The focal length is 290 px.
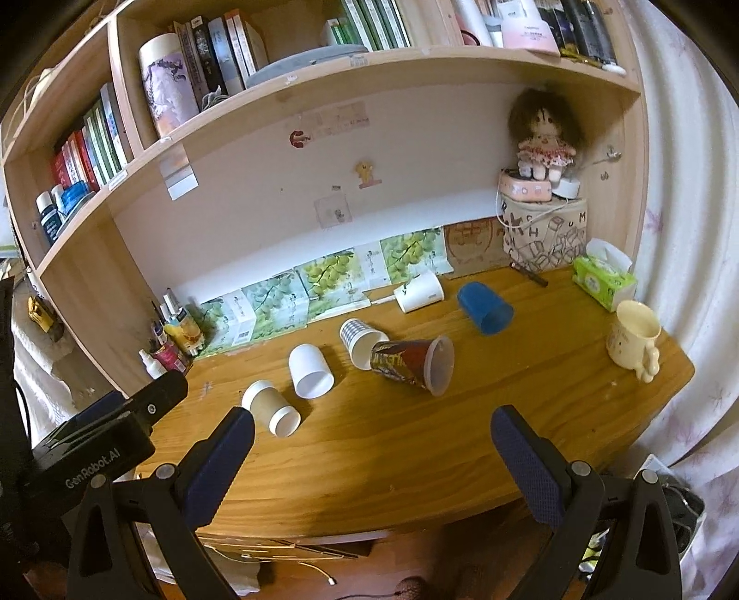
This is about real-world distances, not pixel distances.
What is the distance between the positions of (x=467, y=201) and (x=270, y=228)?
1.497 feet

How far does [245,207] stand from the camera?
0.546 metres

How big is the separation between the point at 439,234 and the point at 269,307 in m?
0.466

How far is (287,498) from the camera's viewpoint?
0.336 m

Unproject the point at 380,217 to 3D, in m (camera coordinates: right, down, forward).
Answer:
(0.015, -0.241, 0.607)

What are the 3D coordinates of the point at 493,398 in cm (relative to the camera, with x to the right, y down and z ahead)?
(17.5, 10.8, 38.5)

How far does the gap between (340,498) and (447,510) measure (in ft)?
0.459

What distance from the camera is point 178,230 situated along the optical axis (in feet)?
1.767

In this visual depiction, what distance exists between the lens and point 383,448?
37.1cm

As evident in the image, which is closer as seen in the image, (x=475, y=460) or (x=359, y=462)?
(x=475, y=460)

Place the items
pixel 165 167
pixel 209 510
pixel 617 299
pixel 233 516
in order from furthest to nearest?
pixel 165 167 → pixel 617 299 → pixel 233 516 → pixel 209 510

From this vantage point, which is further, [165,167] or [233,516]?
[165,167]

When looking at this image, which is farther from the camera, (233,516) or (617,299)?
(617,299)

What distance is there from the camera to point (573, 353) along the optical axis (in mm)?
397

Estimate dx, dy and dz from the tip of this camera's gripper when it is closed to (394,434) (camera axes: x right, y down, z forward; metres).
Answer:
(0.028, 0.118, 0.256)

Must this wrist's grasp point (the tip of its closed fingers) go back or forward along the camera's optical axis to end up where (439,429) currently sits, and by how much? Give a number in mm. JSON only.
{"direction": "forward", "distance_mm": 245}

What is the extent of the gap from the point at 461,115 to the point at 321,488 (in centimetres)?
73.4

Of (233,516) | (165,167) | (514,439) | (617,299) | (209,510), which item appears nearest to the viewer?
(209,510)

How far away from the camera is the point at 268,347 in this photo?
1.997ft

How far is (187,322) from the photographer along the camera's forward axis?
61.8 centimetres

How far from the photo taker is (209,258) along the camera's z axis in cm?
60.1

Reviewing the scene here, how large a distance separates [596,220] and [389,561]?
1193 mm

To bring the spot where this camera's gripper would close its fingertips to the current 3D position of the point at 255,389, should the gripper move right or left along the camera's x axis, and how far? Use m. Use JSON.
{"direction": "left", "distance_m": 0.190}

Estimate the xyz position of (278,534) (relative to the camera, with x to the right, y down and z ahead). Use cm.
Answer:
(-12.9, 28.3, 29.5)

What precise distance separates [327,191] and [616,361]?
2.105ft

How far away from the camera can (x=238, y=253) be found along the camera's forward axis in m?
0.608

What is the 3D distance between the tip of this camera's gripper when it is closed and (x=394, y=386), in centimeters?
32.7
